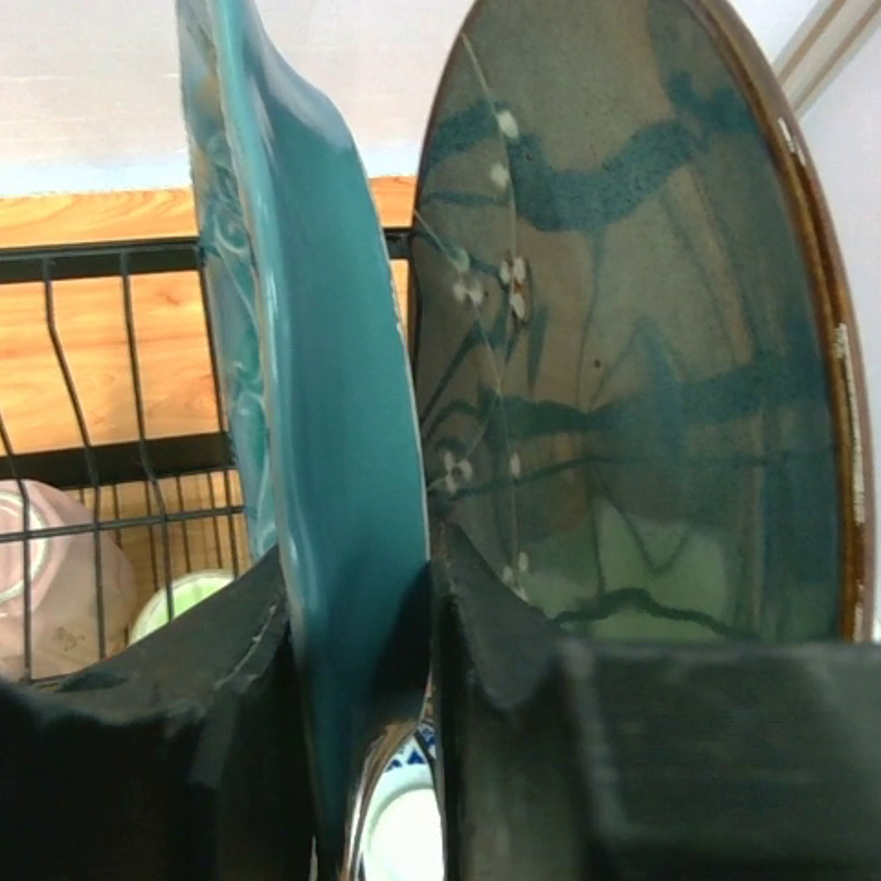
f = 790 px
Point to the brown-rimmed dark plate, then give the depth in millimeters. x=634, y=331, 140 millimetres
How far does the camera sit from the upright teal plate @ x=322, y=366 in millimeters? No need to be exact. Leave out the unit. 110
